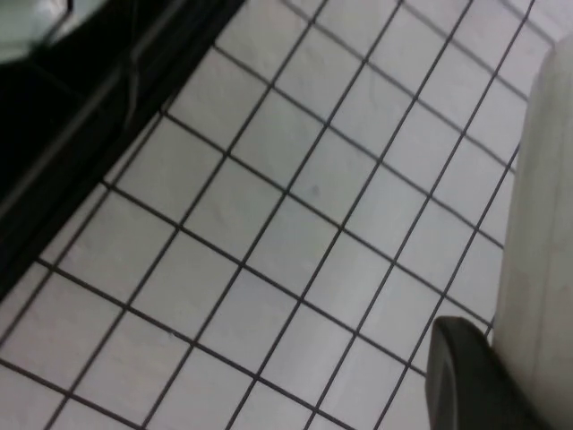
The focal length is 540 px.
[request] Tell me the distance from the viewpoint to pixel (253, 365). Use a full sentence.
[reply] The depth of pixel (253, 365) is 13.5 inches.
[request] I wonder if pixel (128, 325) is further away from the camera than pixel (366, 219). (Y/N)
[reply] N
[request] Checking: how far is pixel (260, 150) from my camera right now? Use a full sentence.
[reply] Judging by eye, pixel (260, 150) is 14.2 inches from the camera.
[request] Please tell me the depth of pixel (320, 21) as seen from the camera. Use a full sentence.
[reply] The depth of pixel (320, 21) is 15.2 inches.
